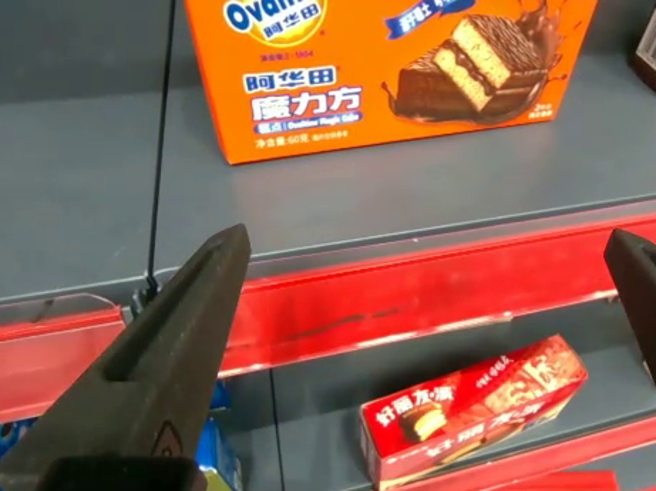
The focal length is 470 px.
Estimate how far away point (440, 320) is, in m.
0.221
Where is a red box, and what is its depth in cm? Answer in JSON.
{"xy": [478, 406], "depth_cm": 47.1}
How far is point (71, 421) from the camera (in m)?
0.066
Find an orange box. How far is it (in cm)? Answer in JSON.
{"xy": [386, 71], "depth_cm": 21.2}
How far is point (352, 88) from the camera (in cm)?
21.3
